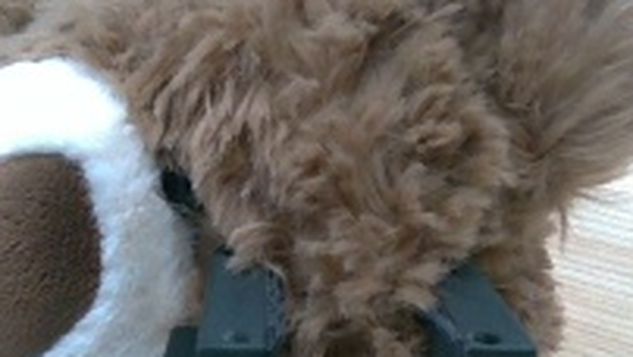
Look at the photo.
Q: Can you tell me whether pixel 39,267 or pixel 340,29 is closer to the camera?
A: Pixel 340,29.
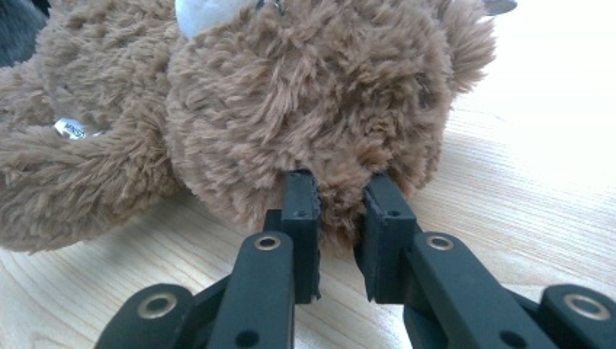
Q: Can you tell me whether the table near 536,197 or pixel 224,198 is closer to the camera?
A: Pixel 224,198.
